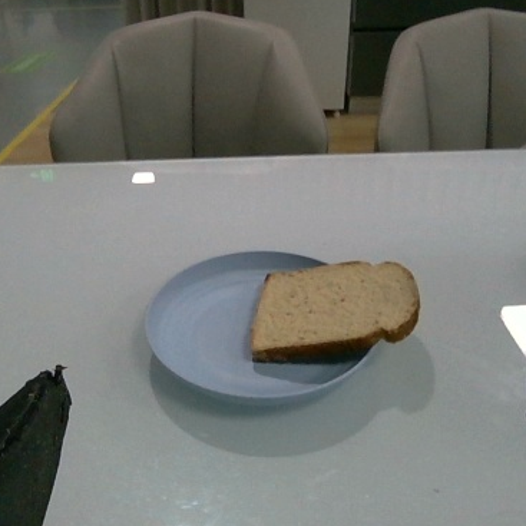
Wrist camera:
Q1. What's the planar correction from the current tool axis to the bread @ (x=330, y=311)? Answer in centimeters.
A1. Right: 7.4 cm; down: 21.6 cm.

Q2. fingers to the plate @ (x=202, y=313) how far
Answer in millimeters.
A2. 426 mm.

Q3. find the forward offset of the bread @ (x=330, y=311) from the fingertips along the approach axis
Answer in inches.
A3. 11.9 in.

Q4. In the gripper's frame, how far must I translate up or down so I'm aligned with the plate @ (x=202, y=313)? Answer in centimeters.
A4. Down: 25.0 cm.

